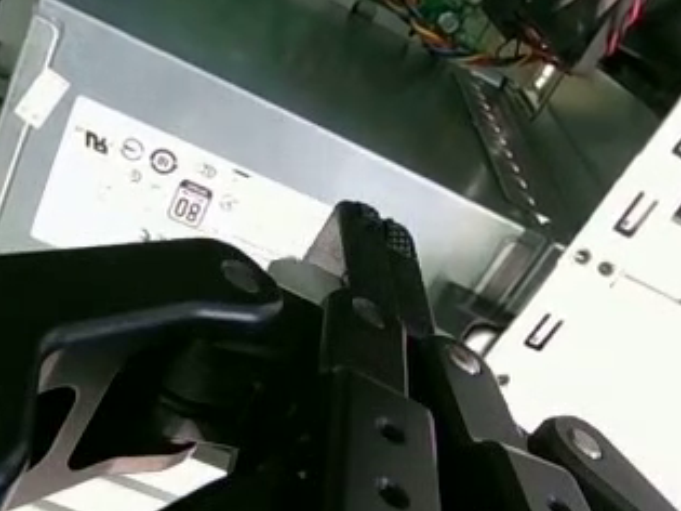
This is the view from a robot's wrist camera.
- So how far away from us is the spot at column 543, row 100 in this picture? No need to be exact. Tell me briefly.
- Maybe 309 mm.
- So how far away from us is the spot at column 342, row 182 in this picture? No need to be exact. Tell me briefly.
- Maybe 217 mm.
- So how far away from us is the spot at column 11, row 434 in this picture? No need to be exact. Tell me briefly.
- Maybe 73 mm.
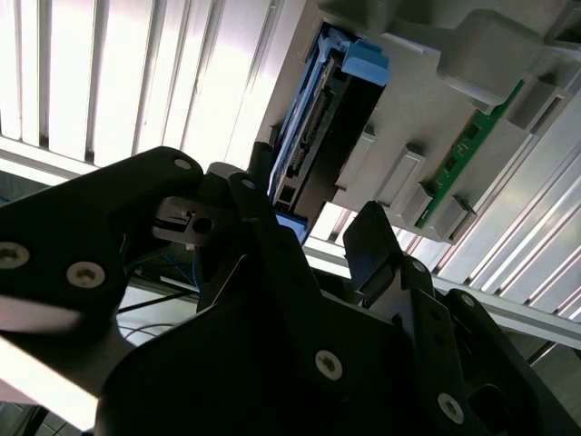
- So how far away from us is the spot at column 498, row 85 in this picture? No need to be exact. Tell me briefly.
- Maybe 142 mm.
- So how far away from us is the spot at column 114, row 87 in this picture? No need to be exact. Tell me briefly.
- Maybe 290 mm.
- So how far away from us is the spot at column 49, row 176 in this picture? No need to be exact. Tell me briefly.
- Maybe 332 mm.
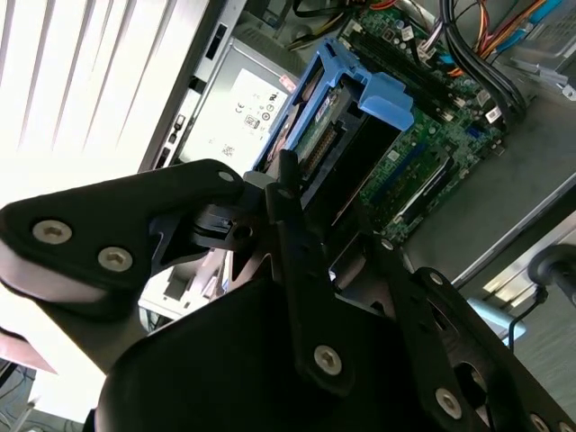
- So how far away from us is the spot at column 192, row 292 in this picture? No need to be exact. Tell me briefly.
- Maybe 615 mm.
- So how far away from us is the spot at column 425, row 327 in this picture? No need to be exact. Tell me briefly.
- Maybe 87 mm.
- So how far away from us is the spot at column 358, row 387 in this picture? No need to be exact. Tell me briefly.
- Maybe 70 mm.
